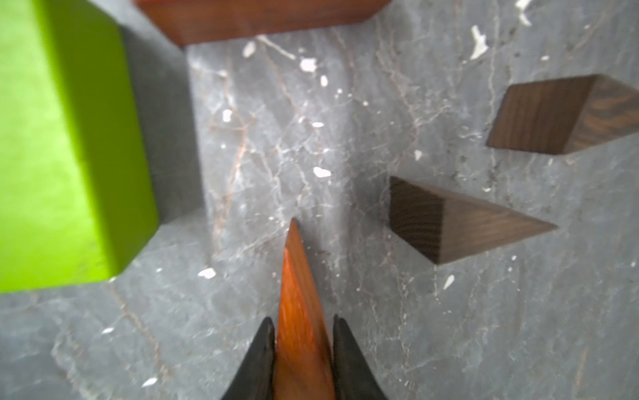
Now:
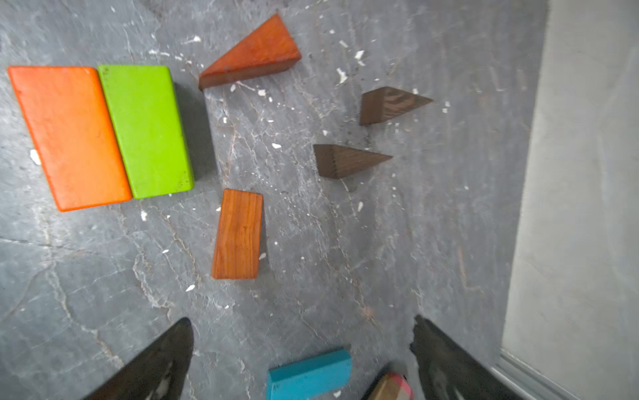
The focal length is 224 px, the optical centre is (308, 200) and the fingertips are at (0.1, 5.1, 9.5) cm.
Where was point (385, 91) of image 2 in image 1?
[594, 87]
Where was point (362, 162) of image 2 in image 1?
[495, 236]
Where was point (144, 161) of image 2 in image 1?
out of view
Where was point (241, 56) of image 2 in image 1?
out of view
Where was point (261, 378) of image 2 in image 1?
out of view
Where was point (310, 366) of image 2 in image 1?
out of view
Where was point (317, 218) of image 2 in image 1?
[371, 296]
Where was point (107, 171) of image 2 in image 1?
out of view
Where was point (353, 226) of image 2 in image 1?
[429, 310]
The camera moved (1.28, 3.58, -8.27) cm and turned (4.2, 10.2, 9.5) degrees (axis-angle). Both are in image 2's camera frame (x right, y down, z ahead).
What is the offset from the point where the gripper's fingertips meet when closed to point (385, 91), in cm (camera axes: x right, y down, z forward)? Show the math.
Match in image 1: (594, 87)
Lens distortion: small
Without the rotation = (594, 87) rotated by (-4.2, -10.2, -9.5) degrees = (485, 90)
Shift in x = 485 - 385 = 100 px
Pixels from centre = 485 - 308 = 177 px
Depth = (focal length · move right - pixels from centre · move ahead) / shift = (224 · 1.28 - 177 · (-8.27)) / 100 = (286.72 - (-1463.79)) / 100 = 1750.51 / 100 = 17.5 cm
Right of the camera ≈ 6.1 cm
Down from the camera ≈ -7.9 cm
Offset = (right, down, depth) - fingertips = (6.1, -7.9, 17.5) - (0.1, 5.1, 9.5) = (6.0, -13.0, 8.0) cm
Between the fingers? no
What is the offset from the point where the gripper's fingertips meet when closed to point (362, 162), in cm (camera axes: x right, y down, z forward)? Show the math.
Match in image 1: (495, 236)
Lens distortion: small
Without the rotation = (495, 236) rotated by (-4.2, -10.2, -9.5) degrees = (441, 223)
Shift in x = 441 - 362 = 79 px
Pixels from centre = 441 - 308 = 133 px
Depth = (focal length · move right - pixels from centre · move ahead) / shift = (224 · 1.28 - 133 · (-8.27)) / 79 = (286.72 - (-1099.91)) / 79 = 1386.63 / 79 = 17.6 cm
Right of the camera ≈ 4.3 cm
Down from the camera ≈ -2.7 cm
Offset = (right, down, depth) - fingertips = (4.3, -2.7, 17.6) - (0.1, 5.1, 9.5) = (4.2, -7.8, 8.1) cm
Between the fingers? no
